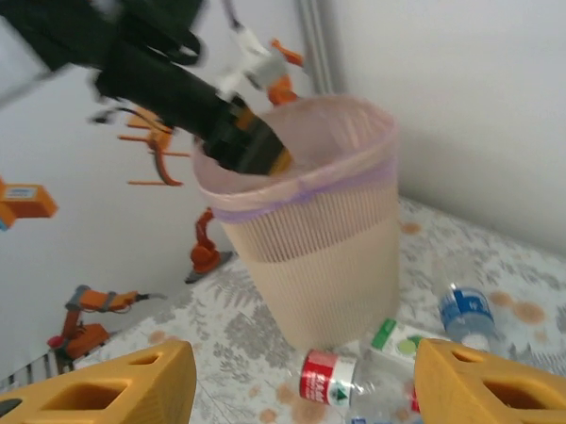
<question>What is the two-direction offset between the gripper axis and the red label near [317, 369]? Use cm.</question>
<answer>right by 1.7; down by 29.4</answer>
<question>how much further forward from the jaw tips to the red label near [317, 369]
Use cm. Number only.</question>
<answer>26.3</answer>
